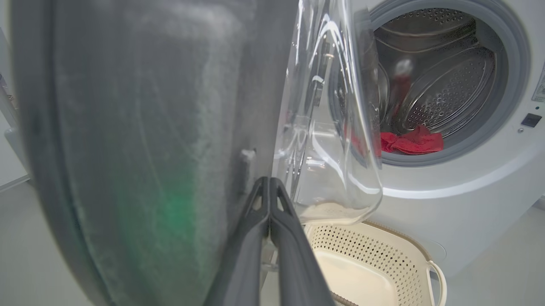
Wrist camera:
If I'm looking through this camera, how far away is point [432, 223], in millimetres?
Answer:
505
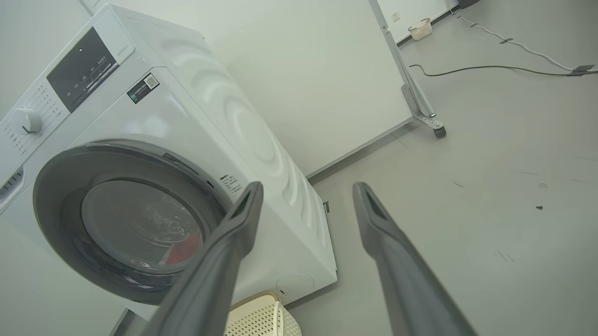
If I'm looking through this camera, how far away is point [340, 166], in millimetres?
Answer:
1290
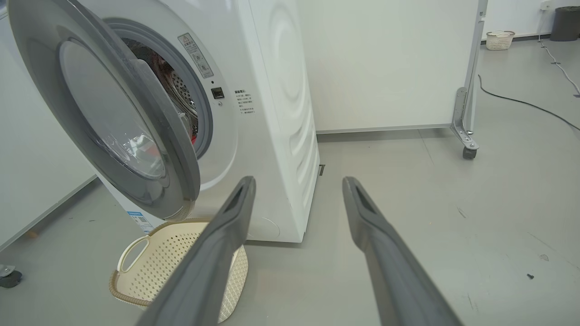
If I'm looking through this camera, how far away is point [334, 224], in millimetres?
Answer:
738
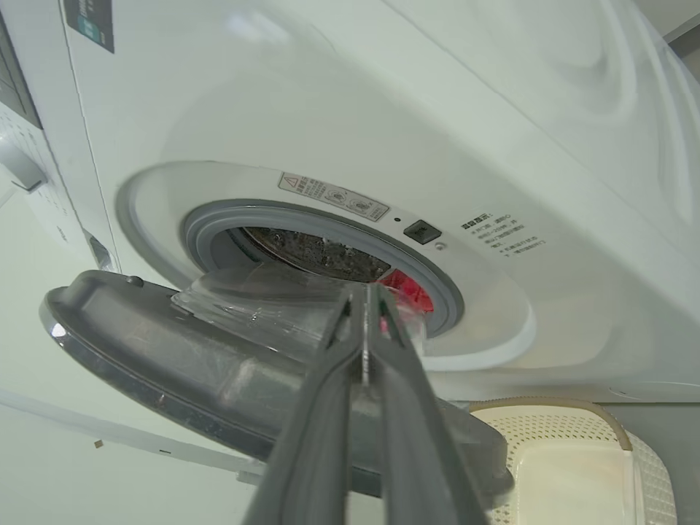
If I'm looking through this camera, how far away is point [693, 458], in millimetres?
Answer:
397
